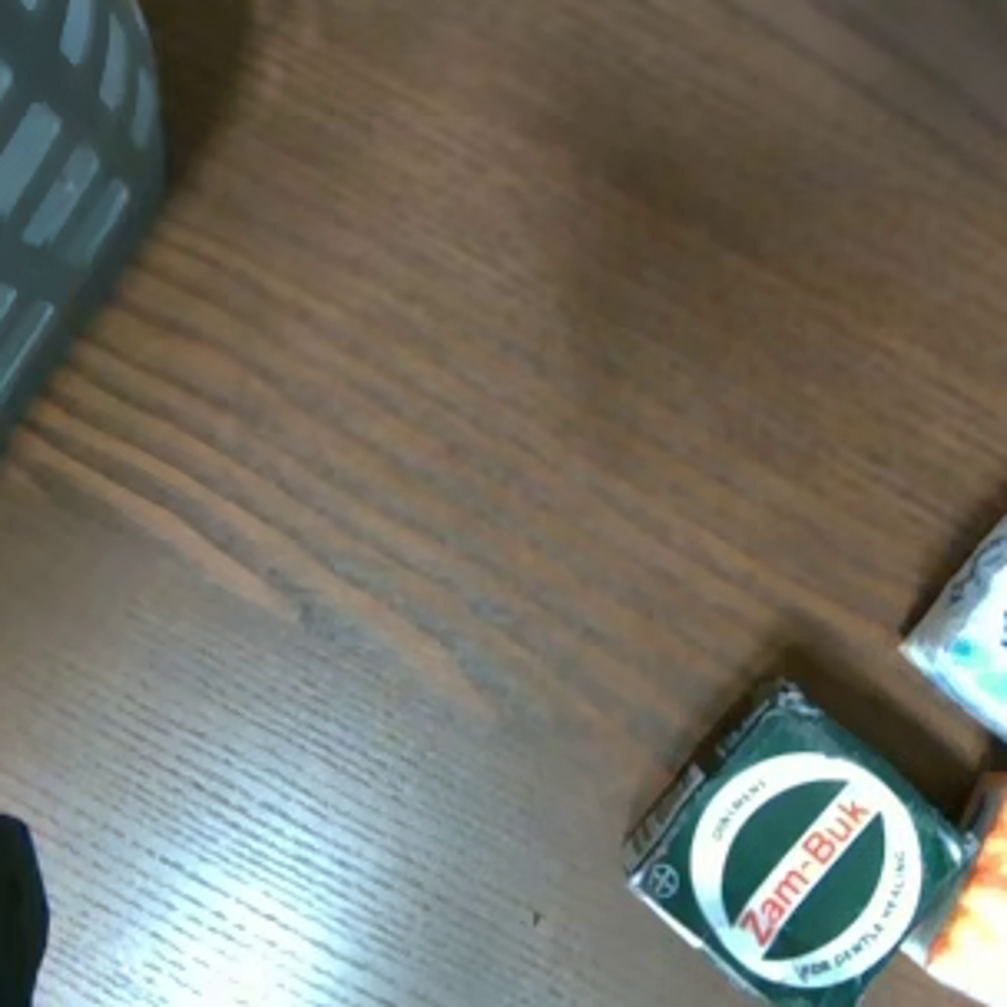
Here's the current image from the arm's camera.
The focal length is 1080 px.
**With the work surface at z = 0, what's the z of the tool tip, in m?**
0.193 m

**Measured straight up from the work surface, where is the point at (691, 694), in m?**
0.000 m

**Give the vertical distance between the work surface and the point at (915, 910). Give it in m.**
0.027 m

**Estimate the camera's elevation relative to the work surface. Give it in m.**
0.289 m

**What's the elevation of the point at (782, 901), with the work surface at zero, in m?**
0.026 m

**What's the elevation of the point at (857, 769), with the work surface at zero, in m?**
0.025 m

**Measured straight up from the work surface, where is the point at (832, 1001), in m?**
0.029 m

